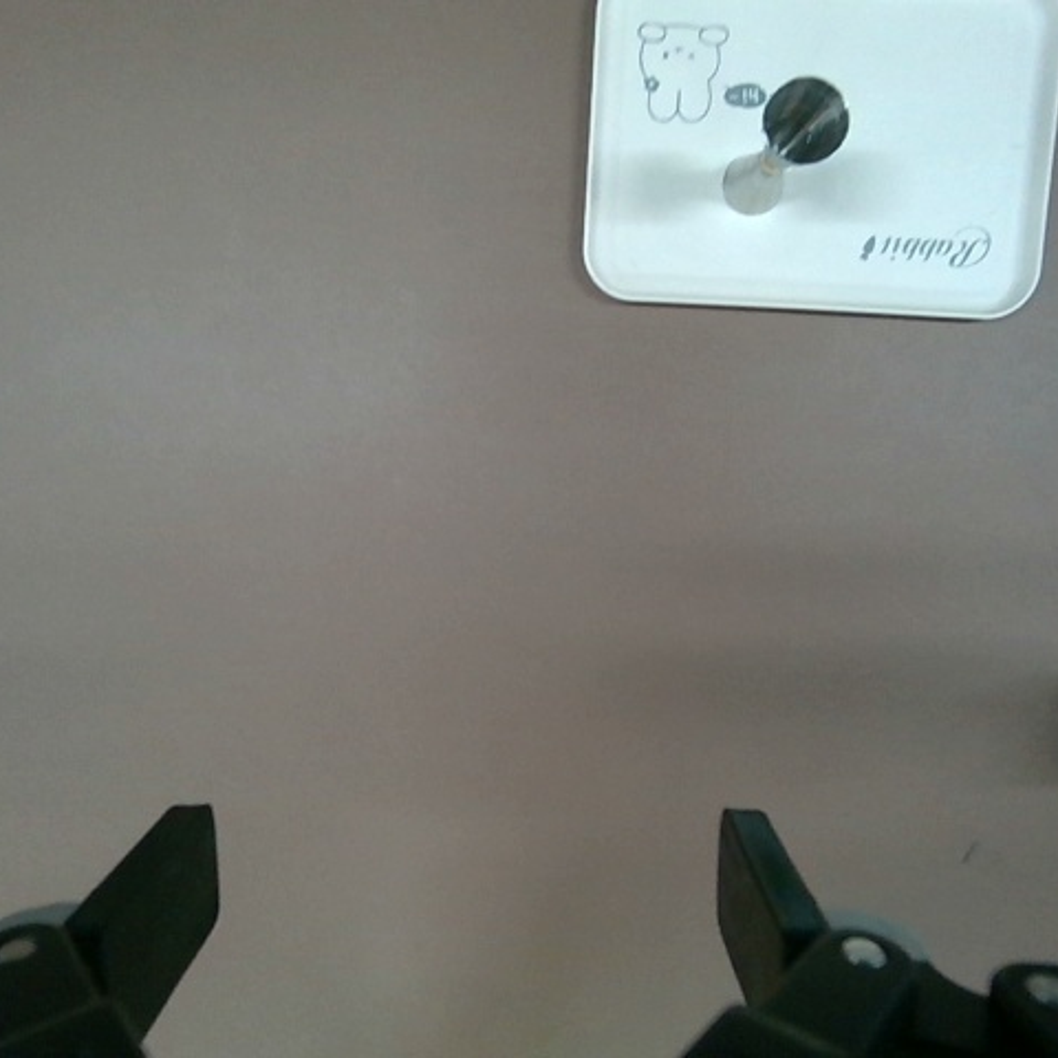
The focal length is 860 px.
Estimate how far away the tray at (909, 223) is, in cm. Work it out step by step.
Actual span ≈ 31.2 cm
Edges: (589, 138), (1051, 162)
Span in pixels = √((1051 - 589)² + (162 - 138)²) = 463 px
Distance from the camera = focal length · actual span / span in pixels = 860 · 31.2 / 463 = 58.0 cm
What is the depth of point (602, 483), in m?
0.60
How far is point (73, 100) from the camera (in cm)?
57.7
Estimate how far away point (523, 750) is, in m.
0.62
